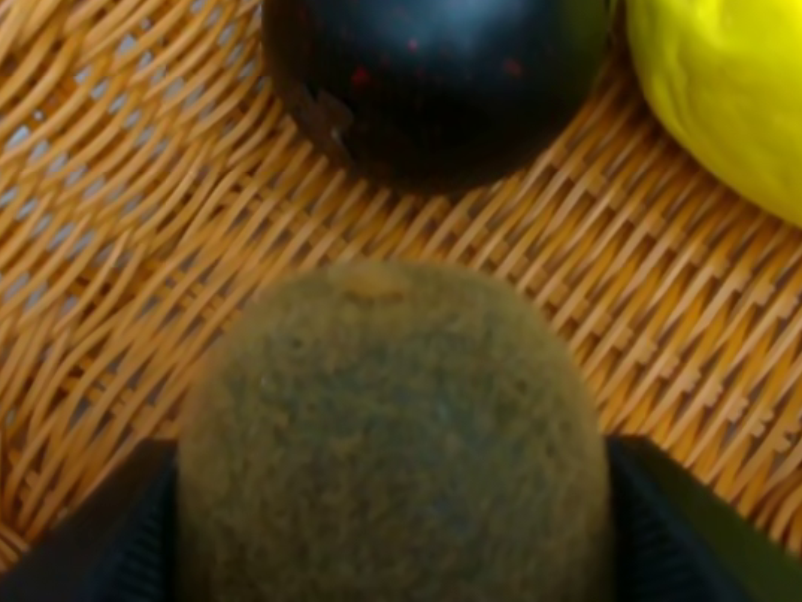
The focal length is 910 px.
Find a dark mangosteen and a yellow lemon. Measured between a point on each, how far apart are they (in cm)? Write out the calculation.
Dark mangosteen: at (433, 26), depth ≈ 14.2 cm
Yellow lemon: at (744, 51), depth ≈ 15.0 cm
Offset across the image ≈ 5.1 cm
Depth offset = 15.0 − 14.2 = 0.8 cm
Straight-line distance = √(offset across the image² + depth offset²) = √(5.1² + 0.8²) = 5.2 cm
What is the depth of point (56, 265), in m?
0.175
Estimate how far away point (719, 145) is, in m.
0.167
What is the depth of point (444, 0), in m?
0.141
